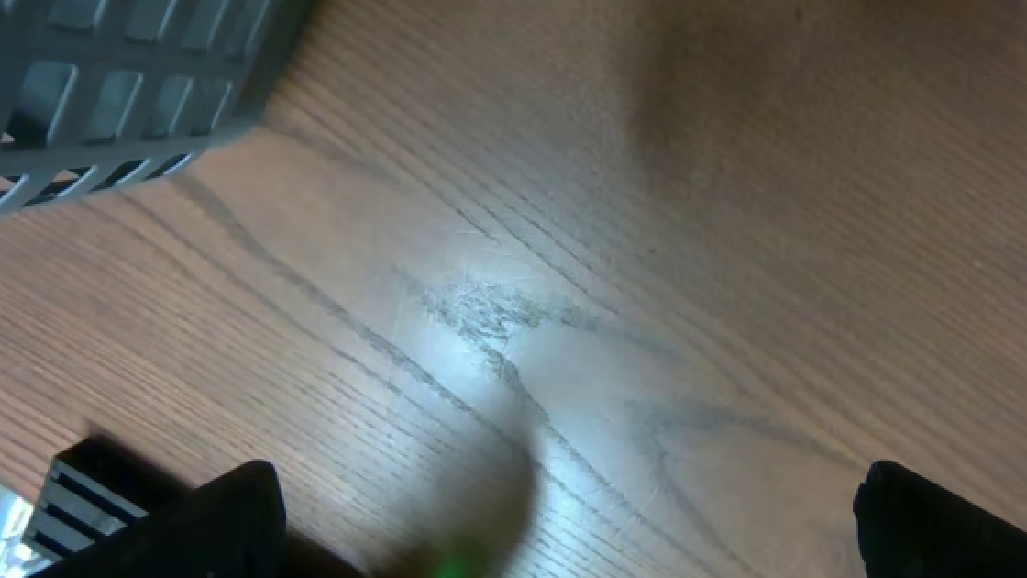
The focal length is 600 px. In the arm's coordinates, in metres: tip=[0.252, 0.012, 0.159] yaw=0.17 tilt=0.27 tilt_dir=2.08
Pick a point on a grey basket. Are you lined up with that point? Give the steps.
Grey basket: at (132, 46)
Spot straight below the gripper: (597, 289)
Offset right in the picture ≈ -0.122 m
Offset up in the picture ≈ 0.083 m
Picture right, in the arm's axes = (cos(yaw), sin(yaw)) = (cos(0.17), sin(0.17)) = (0.986, 0.169)
Picture up, in the arm's axes = (-sin(yaw), cos(yaw)) = (-0.169, 0.986)
Move = offset right × picture right + offset up × picture up = -0.122 × (0.986, 0.169) + 0.083 × (-0.169, 0.986) = (-0.134, 0.061) m
Goal = tip + move = (0.252, 0.012) + (-0.134, 0.061) = (0.118, 0.073) m
Length of the move = √((-0.134)² + 0.061²) = 0.147 m
Lined up (within 0.02 m)? 0.147 ≥ 0.02, so no
